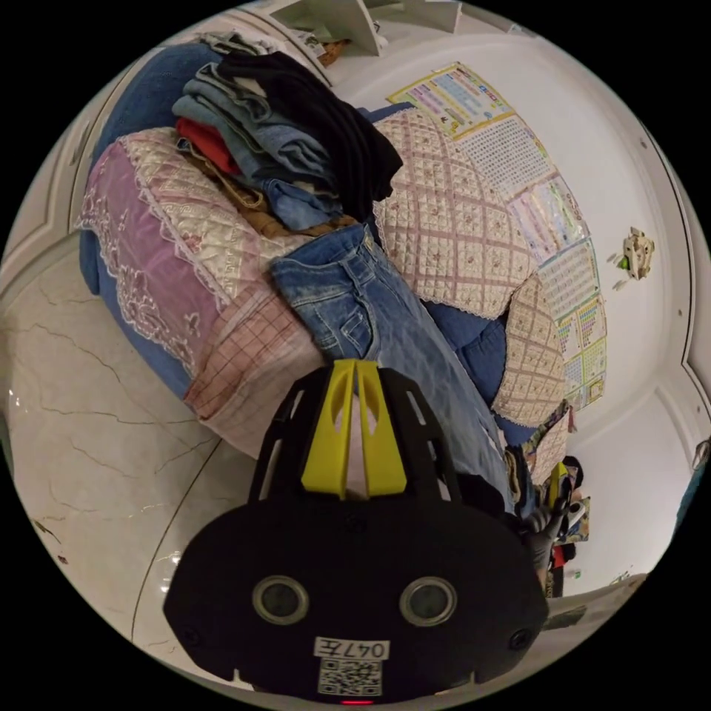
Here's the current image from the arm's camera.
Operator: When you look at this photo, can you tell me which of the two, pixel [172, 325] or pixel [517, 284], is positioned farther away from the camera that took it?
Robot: pixel [517, 284]
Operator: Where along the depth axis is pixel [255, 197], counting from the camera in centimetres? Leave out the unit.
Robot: 25.7
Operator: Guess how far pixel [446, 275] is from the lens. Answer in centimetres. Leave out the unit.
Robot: 86.4
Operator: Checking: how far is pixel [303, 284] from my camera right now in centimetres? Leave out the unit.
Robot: 26.6
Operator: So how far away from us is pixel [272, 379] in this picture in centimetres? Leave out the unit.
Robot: 26.1
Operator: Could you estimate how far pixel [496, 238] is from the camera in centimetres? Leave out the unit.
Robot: 80.5
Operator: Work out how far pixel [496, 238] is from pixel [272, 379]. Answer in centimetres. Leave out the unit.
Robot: 116.8
